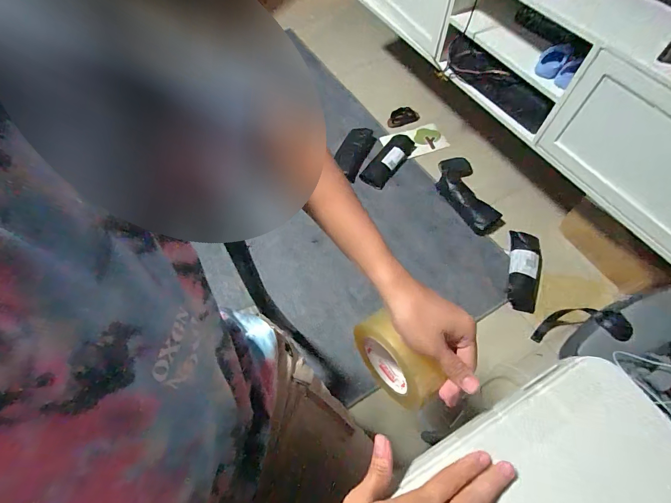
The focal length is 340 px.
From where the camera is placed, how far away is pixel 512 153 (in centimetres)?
137.4

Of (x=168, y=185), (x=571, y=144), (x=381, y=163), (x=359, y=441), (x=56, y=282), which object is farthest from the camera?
(x=381, y=163)

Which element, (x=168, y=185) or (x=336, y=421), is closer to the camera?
(x=168, y=185)

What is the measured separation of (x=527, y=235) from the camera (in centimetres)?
127.3

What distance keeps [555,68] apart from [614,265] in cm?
68.3

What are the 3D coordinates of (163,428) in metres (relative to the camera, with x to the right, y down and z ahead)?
(-0.132, 0.135, 0.261)

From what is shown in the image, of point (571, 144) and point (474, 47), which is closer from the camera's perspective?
point (571, 144)

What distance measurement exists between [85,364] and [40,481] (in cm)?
6.5

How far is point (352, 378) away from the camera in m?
1.04

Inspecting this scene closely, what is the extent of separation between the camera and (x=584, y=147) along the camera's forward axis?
98.7cm

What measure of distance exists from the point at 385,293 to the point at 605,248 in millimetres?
1228

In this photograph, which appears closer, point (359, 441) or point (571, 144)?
point (359, 441)

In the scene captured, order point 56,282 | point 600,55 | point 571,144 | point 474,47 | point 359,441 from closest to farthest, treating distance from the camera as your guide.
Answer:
1. point 56,282
2. point 359,441
3. point 600,55
4. point 571,144
5. point 474,47

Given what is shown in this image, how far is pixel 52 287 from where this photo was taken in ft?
0.58

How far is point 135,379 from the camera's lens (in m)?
0.23

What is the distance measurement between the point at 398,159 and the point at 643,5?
0.82 meters

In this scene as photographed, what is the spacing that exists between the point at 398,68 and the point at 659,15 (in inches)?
35.70

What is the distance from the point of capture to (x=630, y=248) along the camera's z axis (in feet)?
3.72

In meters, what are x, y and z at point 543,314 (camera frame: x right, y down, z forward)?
(0.674, 0.203, 1.106)

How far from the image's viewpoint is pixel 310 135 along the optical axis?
1.184ft

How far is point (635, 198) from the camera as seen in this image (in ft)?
3.08

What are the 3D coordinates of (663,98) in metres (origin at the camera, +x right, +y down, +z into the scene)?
(0.756, -0.354, 0.787)

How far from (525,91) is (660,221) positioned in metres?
0.53
